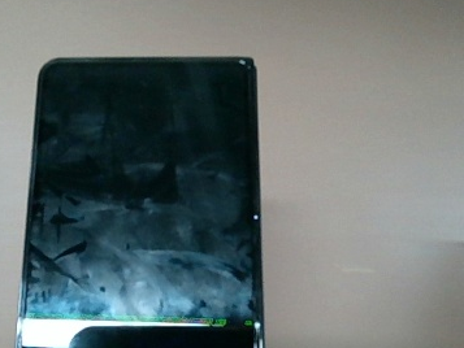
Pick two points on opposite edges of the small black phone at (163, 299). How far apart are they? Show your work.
Real span ≈ 7.2 cm
Edge pixels: (20, 299), (261, 299)
Span in the image = 261 - 20 = 241 px
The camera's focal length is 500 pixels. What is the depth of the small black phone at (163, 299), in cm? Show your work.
Distance = focal length * real span / span in the image = 500 * 7.2 / 241 = 14.9 cm
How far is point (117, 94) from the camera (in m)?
0.165
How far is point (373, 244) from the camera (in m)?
0.343
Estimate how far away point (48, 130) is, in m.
0.165
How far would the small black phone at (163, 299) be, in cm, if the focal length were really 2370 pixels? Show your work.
Distance = focal length * real span / span in the image = 2370 * 7.2 / 241 = 70.8 cm
